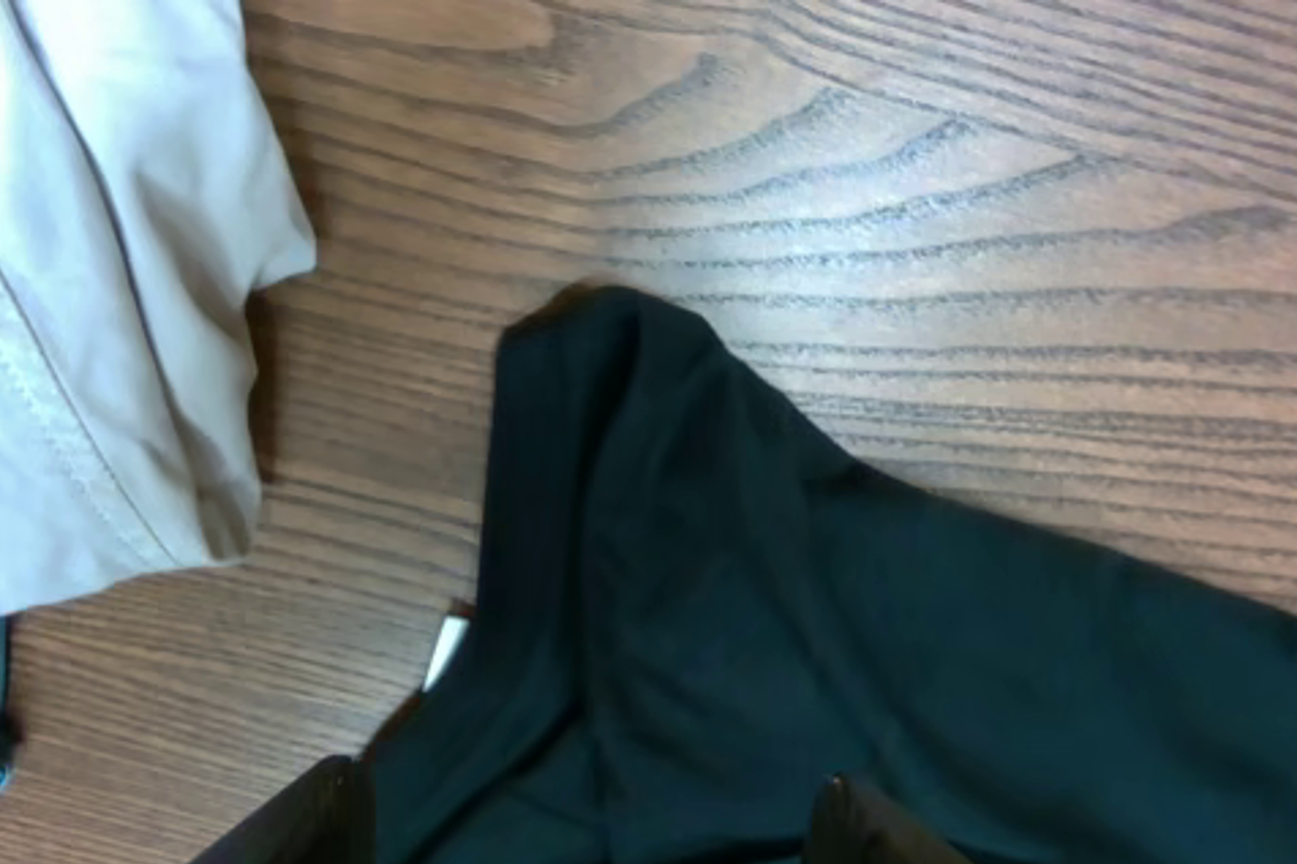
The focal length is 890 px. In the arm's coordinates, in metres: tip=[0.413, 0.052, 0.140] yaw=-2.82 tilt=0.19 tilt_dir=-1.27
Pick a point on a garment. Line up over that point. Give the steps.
Garment: at (14, 213)
Spot straight below the gripper: (591, 479)
Error right in the image ≈ -0.107 m
Error up in the image ≈ 0.064 m
Image right, in the arm's axes = (cos(yaw), sin(yaw)) = (cos(-2.82), sin(-2.82)) = (-0.949, -0.316)
Image up, in the arm's axes = (-sin(yaw), cos(yaw)) = (0.316, -0.949)
Move = error right · image right + error up · image up = -0.107 · (-0.949, -0.316) + 0.064 · (0.316, -0.949) = (0.122, -0.027) m
Goal = tip + move = (0.413, 0.052) + (0.122, -0.027) = (0.535, 0.025) m
Length of the move = √(0.122² + (-0.027)²) = 0.125 m
Lined up already (within 0.02 m)? 0.125 ≥ 0.02, so no
